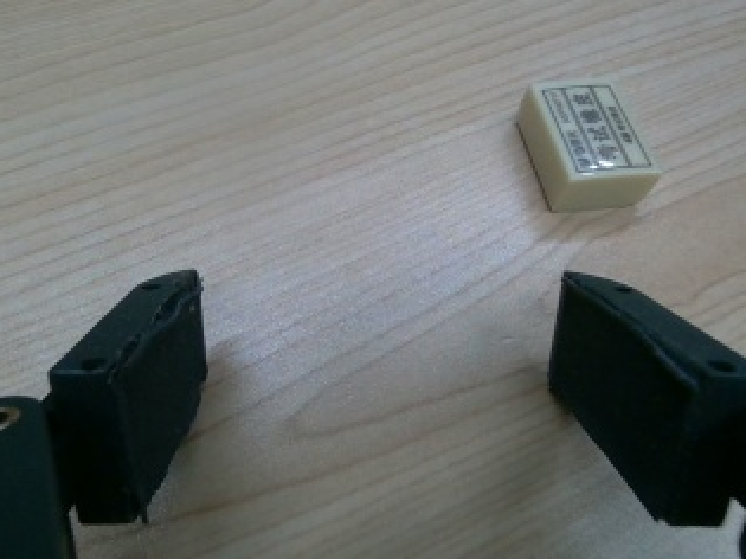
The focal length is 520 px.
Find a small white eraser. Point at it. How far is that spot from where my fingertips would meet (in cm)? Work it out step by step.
Where the fingertips would meet: at (373, 309), depth ≈ 11.4 cm
Small white eraser: at (593, 159), depth ≈ 11.7 cm
Forward = object depth − fingertip depth = 11.7 − 11.4 = 0.3 cm
Right of the fingertips ≈ 5.1 cm
Down from the fingertips ≈ -3.4 cm
Distance = √(forward² + right² + down²) = √(0.3² + 5.1² + (-3.4)²) = 6.1 cm
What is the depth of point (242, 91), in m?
0.146
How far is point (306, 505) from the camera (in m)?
0.094
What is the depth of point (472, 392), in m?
0.104
